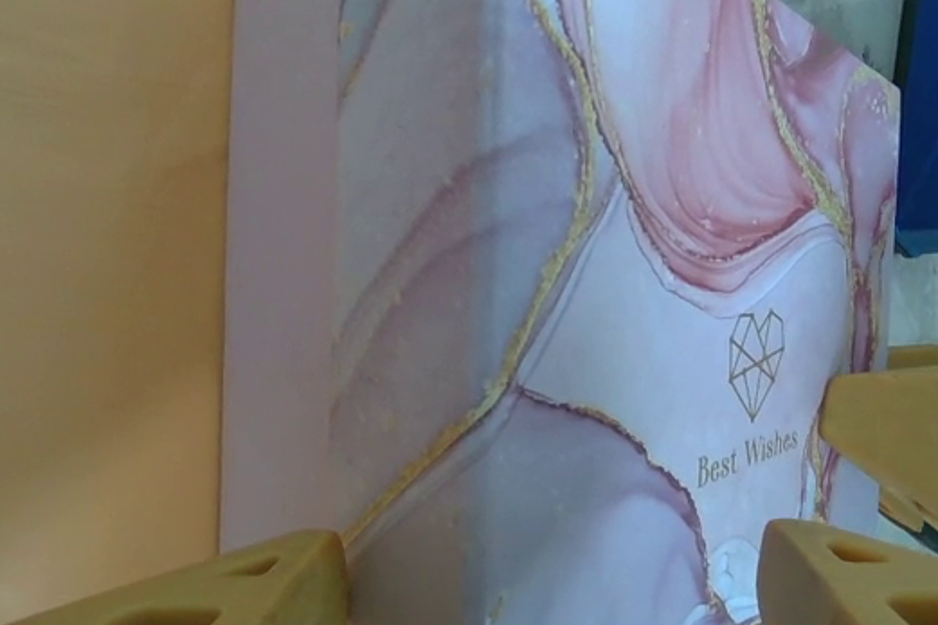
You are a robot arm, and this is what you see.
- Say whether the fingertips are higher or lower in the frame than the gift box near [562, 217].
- In the frame, the fingertips appear lower than the gift box near [562, 217].
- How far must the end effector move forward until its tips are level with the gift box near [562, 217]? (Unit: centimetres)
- Something like 1.2 centimetres.
